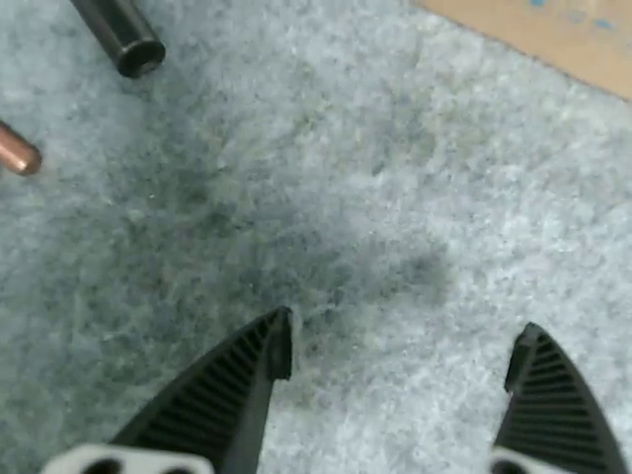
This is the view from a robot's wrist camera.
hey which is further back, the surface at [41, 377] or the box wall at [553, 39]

The box wall at [553, 39].

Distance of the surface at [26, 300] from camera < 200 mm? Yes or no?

Yes.

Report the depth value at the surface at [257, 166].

152 mm.

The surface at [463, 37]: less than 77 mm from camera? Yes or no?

No.

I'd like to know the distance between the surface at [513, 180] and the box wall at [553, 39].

54 mm.

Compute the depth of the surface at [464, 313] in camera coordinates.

149 mm.

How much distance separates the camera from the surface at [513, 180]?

158 mm.

